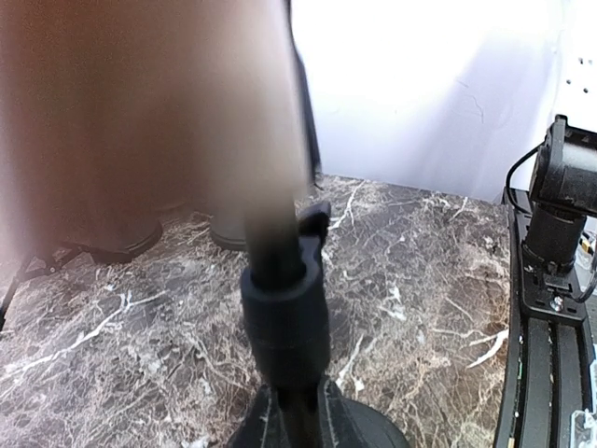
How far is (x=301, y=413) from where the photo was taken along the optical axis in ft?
0.25

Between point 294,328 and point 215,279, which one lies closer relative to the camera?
point 294,328

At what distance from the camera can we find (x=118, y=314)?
277 millimetres

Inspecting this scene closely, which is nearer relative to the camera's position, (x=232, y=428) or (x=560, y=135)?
(x=232, y=428)

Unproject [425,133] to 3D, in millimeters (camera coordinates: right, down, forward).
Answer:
(234, -158, 505)

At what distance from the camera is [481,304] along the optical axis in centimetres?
24.8

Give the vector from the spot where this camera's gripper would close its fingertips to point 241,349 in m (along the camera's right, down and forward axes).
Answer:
(-0.041, 0.044, 0.145)

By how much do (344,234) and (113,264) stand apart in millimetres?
287

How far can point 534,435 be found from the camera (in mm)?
134

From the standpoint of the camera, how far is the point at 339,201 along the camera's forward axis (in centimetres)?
45.5

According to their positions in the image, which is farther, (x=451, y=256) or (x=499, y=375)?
(x=451, y=256)

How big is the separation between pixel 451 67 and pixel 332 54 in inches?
8.66

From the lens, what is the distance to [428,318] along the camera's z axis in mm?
245

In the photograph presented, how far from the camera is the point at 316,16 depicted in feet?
1.67

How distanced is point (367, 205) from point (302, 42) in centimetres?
35.6

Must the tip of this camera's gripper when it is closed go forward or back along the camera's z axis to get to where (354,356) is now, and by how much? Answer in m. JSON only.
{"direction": "forward", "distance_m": 0.131}

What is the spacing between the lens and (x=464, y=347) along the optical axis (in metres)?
0.21

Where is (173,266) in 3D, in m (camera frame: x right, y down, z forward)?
(-0.133, 0.047, 0.345)

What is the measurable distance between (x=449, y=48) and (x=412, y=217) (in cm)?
28.9

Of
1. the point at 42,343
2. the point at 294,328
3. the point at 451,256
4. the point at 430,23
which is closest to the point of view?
the point at 294,328

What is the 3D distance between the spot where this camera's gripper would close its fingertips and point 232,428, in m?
0.12

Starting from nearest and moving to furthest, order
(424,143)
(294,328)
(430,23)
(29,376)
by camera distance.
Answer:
(294,328) < (29,376) < (430,23) < (424,143)

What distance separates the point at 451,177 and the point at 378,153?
144mm

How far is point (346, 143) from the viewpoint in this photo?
60.6 centimetres

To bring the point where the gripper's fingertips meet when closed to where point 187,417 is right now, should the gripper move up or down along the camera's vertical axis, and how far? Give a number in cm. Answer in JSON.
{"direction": "down", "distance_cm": 7.7}

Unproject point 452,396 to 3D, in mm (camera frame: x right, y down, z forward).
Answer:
(111, 117, 178)

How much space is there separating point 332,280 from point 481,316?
0.14m
